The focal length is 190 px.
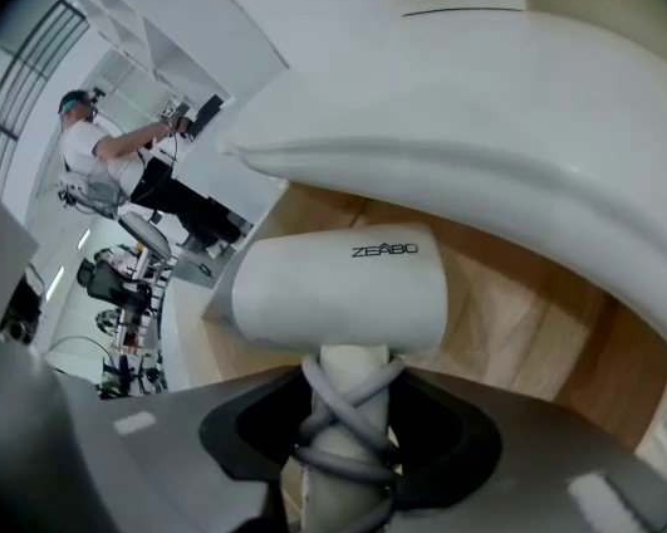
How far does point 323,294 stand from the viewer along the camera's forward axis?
7.6cm

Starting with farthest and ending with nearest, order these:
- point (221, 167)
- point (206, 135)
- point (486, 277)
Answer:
point (221, 167) > point (206, 135) > point (486, 277)

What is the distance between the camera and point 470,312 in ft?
0.402

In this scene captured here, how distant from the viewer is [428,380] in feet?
0.214

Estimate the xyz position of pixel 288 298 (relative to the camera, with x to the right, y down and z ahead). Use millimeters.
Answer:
(-19, 14, 79)

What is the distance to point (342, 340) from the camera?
78mm

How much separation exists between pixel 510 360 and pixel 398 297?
120 mm

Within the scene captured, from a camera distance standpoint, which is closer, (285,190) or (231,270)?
(231,270)

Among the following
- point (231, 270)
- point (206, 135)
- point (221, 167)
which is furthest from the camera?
point (221, 167)

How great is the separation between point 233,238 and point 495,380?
1614 mm

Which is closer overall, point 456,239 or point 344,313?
point 344,313

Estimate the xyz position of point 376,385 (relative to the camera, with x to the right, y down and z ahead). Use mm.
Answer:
(17, 49, 69)

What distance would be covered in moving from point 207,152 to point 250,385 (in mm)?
828

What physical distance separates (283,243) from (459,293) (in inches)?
5.33

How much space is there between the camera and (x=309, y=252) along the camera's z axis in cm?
8.5

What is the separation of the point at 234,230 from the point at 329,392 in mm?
1573

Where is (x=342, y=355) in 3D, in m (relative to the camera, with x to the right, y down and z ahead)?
(0.003, 0.038, 0.077)

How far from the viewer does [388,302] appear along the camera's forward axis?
71mm

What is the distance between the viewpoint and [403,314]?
70 mm

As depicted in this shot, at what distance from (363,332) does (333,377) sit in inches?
0.95

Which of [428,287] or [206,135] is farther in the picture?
[206,135]

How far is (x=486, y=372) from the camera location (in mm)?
101

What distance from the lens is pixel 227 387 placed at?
0.061 meters
